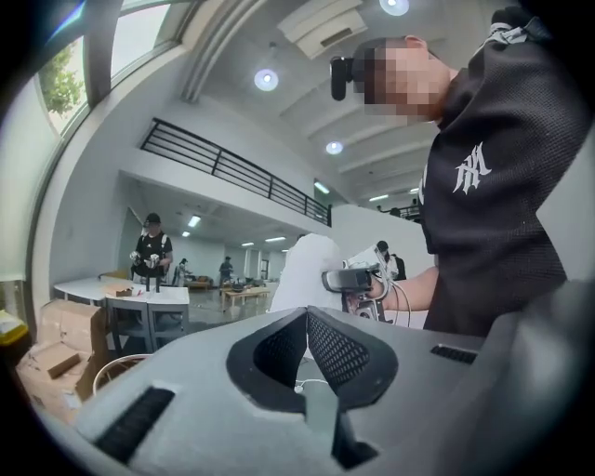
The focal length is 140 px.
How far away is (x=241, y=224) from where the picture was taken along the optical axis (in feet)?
15.119

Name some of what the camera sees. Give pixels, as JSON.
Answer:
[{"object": "cloth", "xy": [303, 270]}]

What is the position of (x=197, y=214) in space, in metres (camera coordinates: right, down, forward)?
(-2.888, -0.679, 3.328)

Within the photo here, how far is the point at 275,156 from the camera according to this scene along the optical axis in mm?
4041

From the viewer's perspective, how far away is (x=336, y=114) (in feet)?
13.074

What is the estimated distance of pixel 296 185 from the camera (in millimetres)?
4741

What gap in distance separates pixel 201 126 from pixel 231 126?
84.0 cm

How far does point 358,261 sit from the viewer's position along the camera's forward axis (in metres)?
0.278

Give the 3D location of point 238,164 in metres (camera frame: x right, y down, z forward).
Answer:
(-1.563, -1.835, 3.035)

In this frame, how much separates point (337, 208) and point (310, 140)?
3165mm

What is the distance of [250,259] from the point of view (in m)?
6.770

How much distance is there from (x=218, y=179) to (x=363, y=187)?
793.5cm

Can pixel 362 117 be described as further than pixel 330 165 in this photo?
No

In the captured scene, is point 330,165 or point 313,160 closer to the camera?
point 313,160

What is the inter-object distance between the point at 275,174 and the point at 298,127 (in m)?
2.506

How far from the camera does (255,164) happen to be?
3.474 m

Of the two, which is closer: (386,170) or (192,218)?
(192,218)

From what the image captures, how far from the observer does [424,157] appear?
16.078 ft
